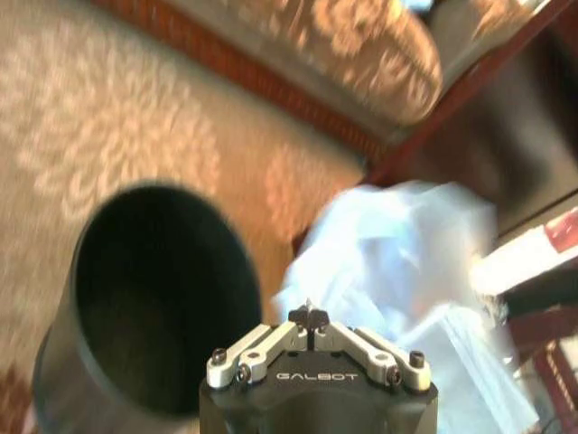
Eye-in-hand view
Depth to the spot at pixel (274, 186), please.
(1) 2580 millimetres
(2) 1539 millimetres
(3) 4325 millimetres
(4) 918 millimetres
(4) 918 millimetres
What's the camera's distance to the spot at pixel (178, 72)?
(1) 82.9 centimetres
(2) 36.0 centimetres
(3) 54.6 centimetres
(1) 82.9 centimetres
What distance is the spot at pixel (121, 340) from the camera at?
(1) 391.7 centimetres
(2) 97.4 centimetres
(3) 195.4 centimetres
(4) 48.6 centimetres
(4) 48.6 centimetres
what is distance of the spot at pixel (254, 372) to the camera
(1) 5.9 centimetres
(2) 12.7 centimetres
(2) 12.7 centimetres
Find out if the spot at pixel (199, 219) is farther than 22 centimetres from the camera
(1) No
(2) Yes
(2) Yes
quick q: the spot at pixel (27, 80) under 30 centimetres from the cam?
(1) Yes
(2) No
(2) No
